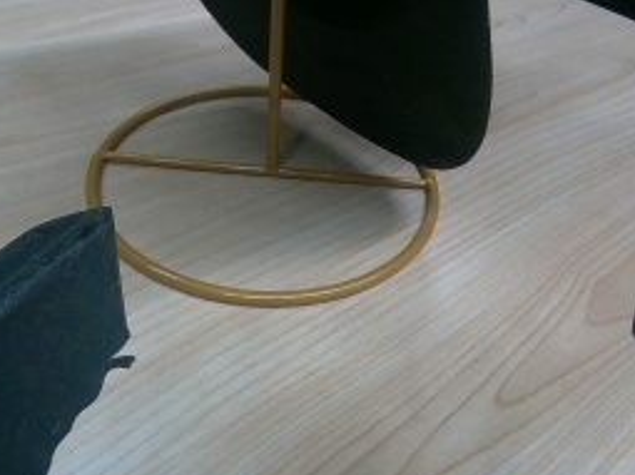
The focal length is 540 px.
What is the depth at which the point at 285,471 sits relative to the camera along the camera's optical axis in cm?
15.5

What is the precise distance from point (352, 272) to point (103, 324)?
13.7 centimetres

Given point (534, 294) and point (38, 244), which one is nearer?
point (38, 244)

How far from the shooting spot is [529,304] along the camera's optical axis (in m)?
0.21

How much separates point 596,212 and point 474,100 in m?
0.12

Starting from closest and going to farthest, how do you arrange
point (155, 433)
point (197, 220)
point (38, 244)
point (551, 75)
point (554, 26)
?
point (38, 244), point (155, 433), point (197, 220), point (551, 75), point (554, 26)

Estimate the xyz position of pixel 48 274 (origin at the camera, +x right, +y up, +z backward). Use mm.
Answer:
(-35, -5, -72)

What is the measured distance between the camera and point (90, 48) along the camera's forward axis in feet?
1.09

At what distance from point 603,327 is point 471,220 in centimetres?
7.1

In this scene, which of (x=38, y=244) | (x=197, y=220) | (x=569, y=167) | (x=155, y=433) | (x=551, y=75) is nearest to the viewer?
(x=38, y=244)

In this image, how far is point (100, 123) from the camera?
0.27m

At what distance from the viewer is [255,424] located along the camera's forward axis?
0.542 ft

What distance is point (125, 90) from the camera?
0.30 metres

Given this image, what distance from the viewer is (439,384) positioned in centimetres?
18.1

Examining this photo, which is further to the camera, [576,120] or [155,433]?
[576,120]

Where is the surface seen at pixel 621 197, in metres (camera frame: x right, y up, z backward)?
(0.155, 0.020, -0.271)

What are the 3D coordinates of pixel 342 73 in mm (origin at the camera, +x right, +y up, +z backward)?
(10, 64, -208)

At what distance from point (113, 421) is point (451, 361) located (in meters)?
0.11

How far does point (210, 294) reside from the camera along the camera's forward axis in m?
0.20

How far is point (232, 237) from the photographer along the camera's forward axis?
0.22 metres

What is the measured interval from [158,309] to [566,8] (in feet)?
1.57

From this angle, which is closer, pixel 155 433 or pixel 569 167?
pixel 155 433

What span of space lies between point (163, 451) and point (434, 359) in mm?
92
